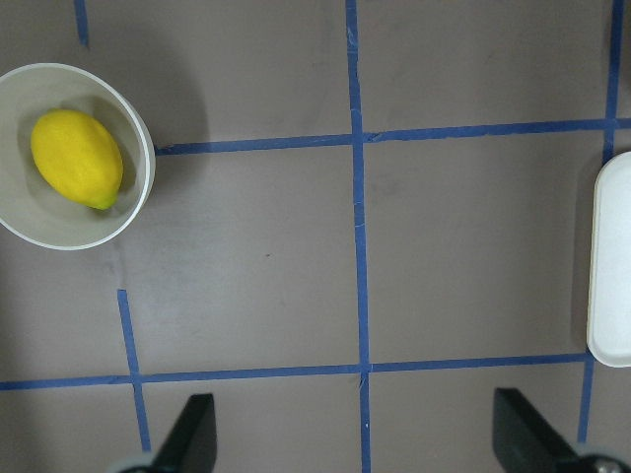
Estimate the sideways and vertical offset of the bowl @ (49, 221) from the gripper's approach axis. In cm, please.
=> 25.6 centimeters left, then 4.9 centimeters up
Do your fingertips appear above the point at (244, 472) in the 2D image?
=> yes
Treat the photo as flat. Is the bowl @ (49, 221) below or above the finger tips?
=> above
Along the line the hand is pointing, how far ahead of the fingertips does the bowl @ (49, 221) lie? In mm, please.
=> about 259 millimeters
